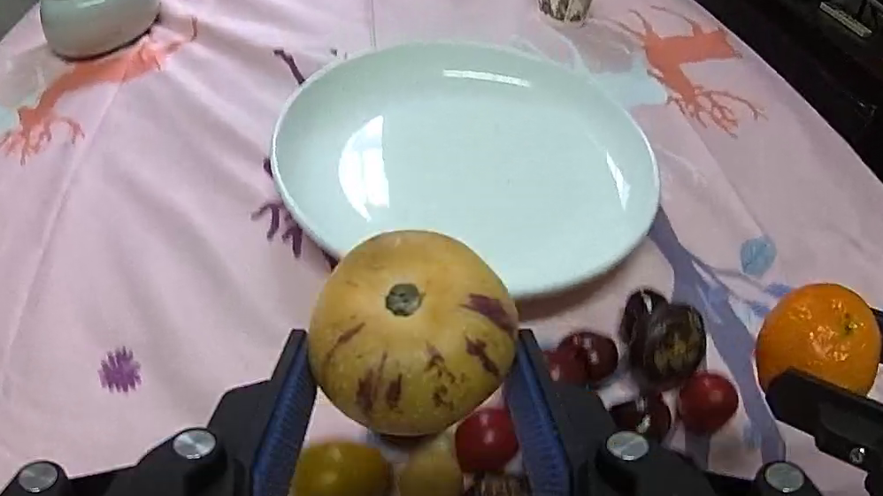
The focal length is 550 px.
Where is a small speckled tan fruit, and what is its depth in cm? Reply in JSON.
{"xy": [410, 318], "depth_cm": 10.3}
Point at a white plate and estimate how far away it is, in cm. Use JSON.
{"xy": [489, 147], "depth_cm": 38.7}
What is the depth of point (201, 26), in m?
0.52
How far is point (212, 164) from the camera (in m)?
0.37
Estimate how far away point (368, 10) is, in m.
0.55
